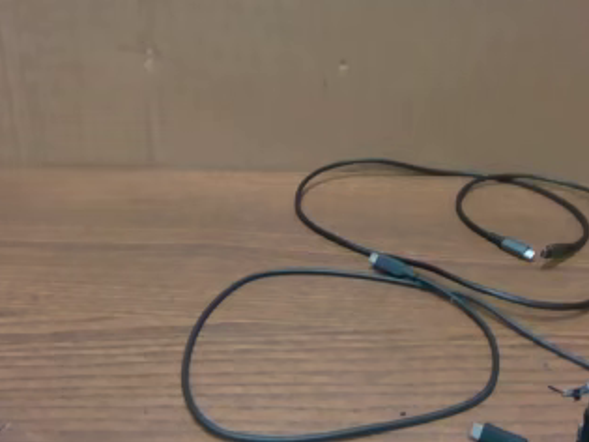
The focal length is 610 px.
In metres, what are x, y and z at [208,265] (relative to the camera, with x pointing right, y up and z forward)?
(-0.067, -0.034, 0.476)

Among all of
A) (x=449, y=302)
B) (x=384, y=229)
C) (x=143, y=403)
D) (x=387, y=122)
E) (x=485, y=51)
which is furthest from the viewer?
(x=387, y=122)

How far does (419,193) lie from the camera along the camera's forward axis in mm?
588

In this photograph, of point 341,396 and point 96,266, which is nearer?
point 341,396

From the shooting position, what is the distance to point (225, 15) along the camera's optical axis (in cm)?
57.3

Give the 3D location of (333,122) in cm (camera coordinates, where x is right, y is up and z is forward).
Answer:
(4.0, 10.0, 61.5)

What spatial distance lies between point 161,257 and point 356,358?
18.6cm

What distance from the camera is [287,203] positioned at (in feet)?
1.870

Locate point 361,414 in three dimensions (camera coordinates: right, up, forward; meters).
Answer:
(0.037, -0.107, 0.340)

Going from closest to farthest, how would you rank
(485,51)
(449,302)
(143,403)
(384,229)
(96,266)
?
(143,403) < (449,302) < (96,266) < (384,229) < (485,51)

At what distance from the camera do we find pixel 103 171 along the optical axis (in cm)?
63.5

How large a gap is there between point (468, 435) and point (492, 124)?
1.194ft

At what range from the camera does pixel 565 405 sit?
0.348 metres

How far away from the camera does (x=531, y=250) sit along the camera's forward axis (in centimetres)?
48.3

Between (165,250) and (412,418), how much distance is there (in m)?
0.245

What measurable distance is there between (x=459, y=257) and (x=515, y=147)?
18.9cm

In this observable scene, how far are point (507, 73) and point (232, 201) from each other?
292 mm

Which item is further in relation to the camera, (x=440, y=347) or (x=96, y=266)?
(x=96, y=266)

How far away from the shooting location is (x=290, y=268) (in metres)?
0.471

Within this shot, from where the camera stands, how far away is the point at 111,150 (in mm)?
642

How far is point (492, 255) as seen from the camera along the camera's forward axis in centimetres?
49.0

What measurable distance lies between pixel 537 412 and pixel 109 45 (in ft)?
1.615

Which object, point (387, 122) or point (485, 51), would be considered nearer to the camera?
point (485, 51)
